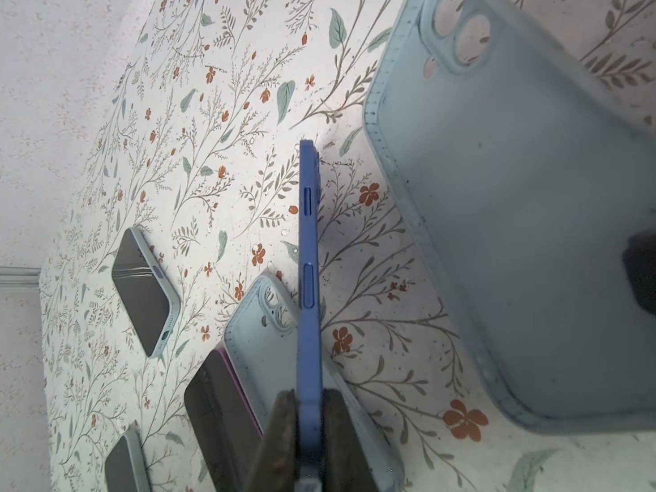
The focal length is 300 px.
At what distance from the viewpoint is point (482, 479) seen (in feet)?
0.481

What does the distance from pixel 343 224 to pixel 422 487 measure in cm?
14.0

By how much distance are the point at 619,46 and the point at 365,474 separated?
0.593 feet

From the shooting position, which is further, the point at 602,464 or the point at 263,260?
the point at 263,260

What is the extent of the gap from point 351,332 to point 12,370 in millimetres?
754

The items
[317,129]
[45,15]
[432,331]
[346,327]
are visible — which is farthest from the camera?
[45,15]

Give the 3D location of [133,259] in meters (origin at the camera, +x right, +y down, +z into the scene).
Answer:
(-0.231, 0.015, 0.342)

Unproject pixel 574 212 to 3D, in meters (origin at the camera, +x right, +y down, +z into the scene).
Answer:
(0.067, -0.009, 0.087)

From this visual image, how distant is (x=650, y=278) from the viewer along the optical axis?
73mm

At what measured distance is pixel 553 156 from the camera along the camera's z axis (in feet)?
0.293

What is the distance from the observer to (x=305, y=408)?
0.271 ft

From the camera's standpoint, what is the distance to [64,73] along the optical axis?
45.3 cm

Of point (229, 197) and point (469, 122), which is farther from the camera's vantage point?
point (229, 197)

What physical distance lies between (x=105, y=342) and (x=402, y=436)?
1.350 feet

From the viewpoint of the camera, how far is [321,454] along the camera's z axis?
0.077m

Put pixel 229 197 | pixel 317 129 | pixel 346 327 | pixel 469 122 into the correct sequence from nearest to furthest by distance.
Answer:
pixel 469 122 < pixel 346 327 < pixel 317 129 < pixel 229 197

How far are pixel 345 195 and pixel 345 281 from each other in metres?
0.053

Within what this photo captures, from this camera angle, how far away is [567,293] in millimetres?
91

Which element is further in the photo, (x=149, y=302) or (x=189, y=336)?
(x=149, y=302)

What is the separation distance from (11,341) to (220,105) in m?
0.693

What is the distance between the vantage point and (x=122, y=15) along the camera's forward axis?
44.3 cm

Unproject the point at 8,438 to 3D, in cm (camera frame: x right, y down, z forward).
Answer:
(-56.5, 31.9, 50.4)

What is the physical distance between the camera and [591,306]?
0.087m
